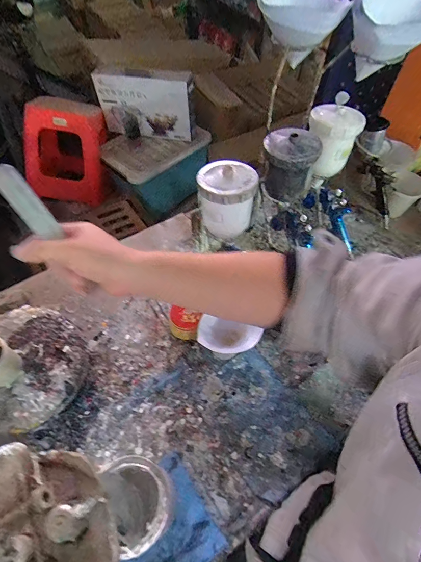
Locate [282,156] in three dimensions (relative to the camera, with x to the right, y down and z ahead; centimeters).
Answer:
(13.1, -22.6, 56.7)

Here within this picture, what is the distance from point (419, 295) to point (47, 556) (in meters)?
0.346

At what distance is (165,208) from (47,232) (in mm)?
1248

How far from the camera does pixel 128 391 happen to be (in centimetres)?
62.6

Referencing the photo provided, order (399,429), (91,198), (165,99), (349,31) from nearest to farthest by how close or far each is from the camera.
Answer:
(399,429) → (349,31) → (165,99) → (91,198)

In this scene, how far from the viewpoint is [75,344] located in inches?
23.95

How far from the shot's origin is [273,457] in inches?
21.67

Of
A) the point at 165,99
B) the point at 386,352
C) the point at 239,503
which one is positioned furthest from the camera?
the point at 165,99

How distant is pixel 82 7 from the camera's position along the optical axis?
2.155 metres

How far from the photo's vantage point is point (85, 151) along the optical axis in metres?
1.453

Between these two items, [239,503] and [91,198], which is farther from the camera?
[91,198]

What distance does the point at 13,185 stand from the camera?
0.358 meters

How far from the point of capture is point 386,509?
0.261 metres

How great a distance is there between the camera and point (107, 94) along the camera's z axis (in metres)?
1.431

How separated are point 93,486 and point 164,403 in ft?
1.211

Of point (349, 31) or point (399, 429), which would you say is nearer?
point (399, 429)

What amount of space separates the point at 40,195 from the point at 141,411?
136.8 cm

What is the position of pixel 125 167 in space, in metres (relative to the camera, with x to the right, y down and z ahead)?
(-0.410, -0.550, 1.510)

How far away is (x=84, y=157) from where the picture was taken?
1.468m

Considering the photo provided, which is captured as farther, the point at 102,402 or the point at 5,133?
the point at 5,133

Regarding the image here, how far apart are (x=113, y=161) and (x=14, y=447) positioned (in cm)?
145.4

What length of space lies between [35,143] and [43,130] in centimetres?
6.9

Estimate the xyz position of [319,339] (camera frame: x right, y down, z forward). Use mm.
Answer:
(123, 67, 354)
